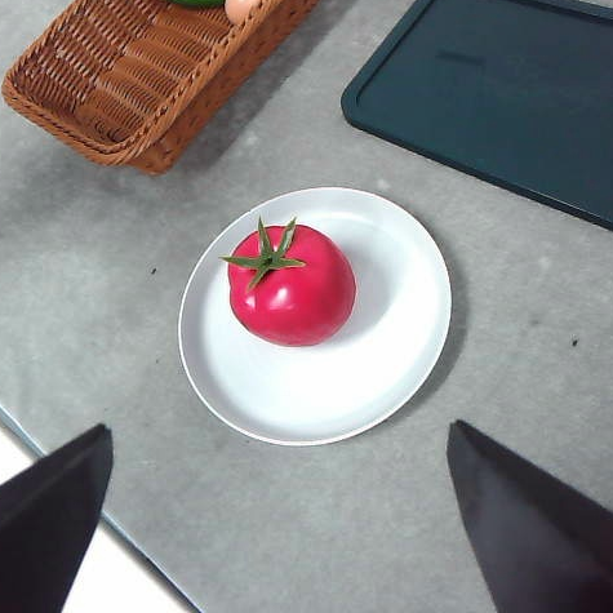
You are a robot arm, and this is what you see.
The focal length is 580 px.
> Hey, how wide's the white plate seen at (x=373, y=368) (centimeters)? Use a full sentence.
The breadth of the white plate seen at (x=373, y=368) is about 18.6 centimeters.
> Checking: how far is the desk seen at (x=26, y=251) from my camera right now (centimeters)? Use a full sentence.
Relative to the camera, the desk seen at (x=26, y=251) sits at a depth of 51.3 centimeters.
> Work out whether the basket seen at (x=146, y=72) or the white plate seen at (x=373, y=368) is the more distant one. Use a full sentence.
Of the basket seen at (x=146, y=72) and the white plate seen at (x=373, y=368), the one farther from the camera is the basket.
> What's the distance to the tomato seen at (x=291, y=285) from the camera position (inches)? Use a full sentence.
In camera coordinates, the tomato seen at (x=291, y=285) has a depth of 13.5 inches.
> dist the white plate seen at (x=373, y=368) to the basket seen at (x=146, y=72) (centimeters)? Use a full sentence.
The estimated distance from the basket seen at (x=146, y=72) to the white plate seen at (x=373, y=368) is 36.9 centimeters.
